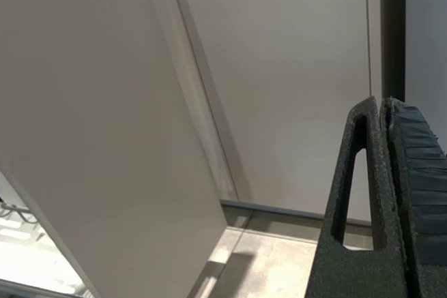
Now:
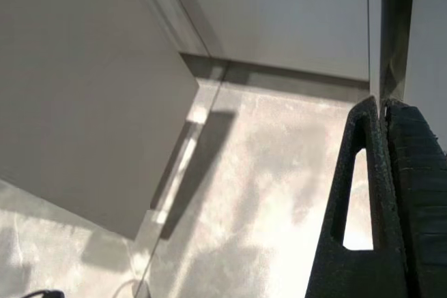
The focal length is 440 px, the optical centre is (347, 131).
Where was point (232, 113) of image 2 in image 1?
[251, 255]
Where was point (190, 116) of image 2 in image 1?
[212, 257]
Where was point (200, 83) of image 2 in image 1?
[227, 227]
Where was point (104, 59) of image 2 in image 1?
[163, 183]
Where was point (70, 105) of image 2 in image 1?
[133, 213]
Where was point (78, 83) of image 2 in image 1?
[142, 197]
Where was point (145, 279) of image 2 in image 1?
out of view
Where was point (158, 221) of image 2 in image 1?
out of view
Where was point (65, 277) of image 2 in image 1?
out of view
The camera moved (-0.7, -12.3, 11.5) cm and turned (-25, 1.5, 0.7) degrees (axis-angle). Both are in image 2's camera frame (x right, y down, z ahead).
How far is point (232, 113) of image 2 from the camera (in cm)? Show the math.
Match in image 1: (251, 255)
Lens distortion: small
With the camera's turn undone = (251, 255) rotated by (25, -1.5, -0.7) degrees = (242, 61)
Disparity in y = 61 − 113 = -52 px
Pixels from centre = 61 − 131 = -70 px
Depth = (focal length × move down − pixels from centre × move ahead) / disparity = (440 × (-12.3) − (-70) × 11.5) / (-52) = (-5412 − (-805)) / (-52) = -4607 / (-52) = 88.6 cm
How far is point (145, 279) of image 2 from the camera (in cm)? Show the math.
Match in image 1: out of view, so can't triangulate
Depth ≈ 76.2 cm
